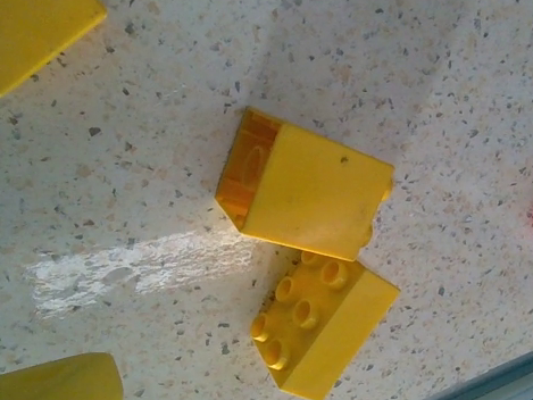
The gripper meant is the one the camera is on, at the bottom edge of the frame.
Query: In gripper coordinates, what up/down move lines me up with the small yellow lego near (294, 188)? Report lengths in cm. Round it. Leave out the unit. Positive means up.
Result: 3
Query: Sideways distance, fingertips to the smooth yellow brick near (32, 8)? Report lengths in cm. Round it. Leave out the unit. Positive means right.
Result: -7
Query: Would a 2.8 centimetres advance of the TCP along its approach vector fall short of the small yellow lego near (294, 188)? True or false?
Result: true
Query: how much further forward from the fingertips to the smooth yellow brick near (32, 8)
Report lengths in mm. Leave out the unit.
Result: 35
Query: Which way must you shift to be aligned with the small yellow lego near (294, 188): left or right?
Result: left
